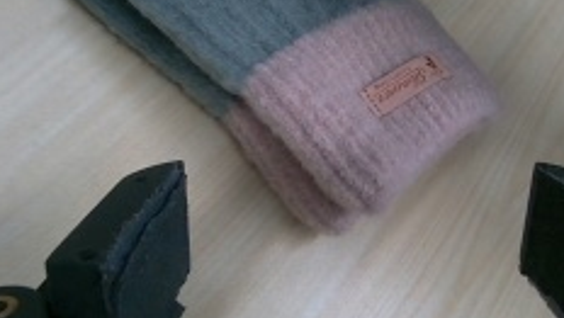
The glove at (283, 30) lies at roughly 173 mm from the camera.
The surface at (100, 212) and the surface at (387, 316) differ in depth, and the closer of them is the surface at (100, 212).
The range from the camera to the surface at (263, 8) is 175 mm.
